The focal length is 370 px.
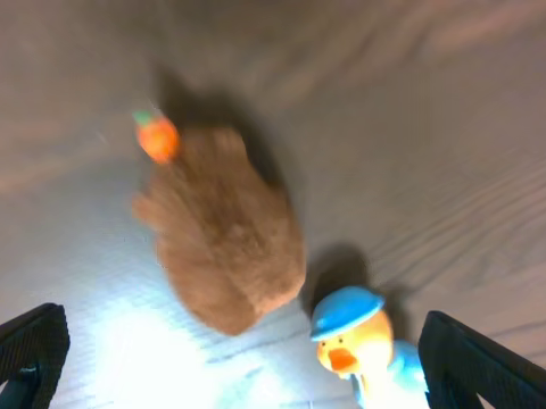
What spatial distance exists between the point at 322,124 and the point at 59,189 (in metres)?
0.178

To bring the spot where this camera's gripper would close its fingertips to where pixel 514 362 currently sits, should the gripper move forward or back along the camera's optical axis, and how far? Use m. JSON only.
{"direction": "back", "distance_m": 0.023}

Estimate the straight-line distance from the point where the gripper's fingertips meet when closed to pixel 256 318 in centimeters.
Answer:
9.6

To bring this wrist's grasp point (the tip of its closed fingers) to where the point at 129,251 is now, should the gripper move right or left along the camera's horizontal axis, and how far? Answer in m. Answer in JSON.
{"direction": "left", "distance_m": 0.088}

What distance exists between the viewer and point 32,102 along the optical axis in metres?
0.213

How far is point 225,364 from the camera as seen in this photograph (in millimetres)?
269

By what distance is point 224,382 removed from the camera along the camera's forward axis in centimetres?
27.2

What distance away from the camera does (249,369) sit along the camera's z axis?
10.78 inches

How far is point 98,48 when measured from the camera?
0.216 meters

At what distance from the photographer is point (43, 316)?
83mm

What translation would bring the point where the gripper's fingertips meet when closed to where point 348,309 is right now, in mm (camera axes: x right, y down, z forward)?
(56, 32, 144)

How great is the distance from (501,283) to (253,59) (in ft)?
0.827

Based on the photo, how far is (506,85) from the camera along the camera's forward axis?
273mm

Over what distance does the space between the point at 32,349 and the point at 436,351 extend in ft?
0.306

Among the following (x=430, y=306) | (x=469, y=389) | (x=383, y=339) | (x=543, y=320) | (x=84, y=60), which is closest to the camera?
(x=469, y=389)

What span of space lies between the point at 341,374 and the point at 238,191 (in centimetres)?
14.6

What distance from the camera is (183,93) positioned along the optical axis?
23.1 centimetres

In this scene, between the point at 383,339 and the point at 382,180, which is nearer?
the point at 383,339

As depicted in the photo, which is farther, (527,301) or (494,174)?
(527,301)

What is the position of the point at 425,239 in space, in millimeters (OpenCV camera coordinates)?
(111, 25, 282)

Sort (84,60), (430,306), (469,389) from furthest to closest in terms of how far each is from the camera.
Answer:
1. (430,306)
2. (84,60)
3. (469,389)

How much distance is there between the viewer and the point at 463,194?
28.2 cm

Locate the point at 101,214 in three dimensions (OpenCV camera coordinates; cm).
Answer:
(-11.3, 0.6, 23.3)

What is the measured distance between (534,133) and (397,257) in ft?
0.435

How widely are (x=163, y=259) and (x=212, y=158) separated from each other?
0.057m

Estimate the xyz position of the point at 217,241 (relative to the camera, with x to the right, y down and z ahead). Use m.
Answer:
(-0.026, 0.017, 0.170)

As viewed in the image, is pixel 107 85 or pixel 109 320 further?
pixel 109 320
